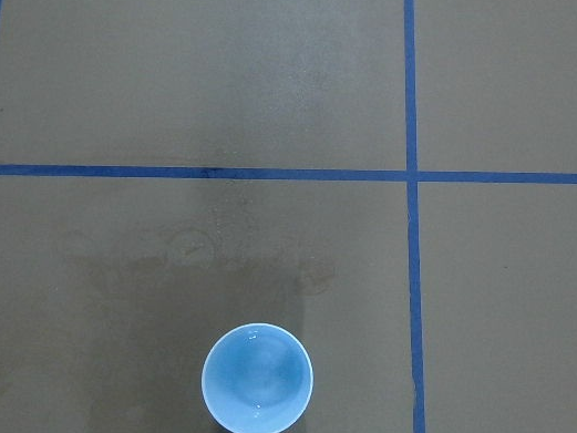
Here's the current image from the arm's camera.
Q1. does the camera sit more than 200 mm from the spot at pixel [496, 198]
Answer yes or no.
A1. yes

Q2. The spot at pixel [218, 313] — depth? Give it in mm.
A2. about 451 mm

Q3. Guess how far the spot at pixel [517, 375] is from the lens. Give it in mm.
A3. about 437 mm

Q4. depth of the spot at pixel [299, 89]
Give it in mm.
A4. about 489 mm

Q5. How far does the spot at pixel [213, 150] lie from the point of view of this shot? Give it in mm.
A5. about 478 mm

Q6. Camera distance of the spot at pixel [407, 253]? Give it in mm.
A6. about 459 mm

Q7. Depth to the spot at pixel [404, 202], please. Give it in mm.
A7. about 467 mm

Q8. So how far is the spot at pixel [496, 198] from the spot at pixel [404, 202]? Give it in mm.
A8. about 87 mm

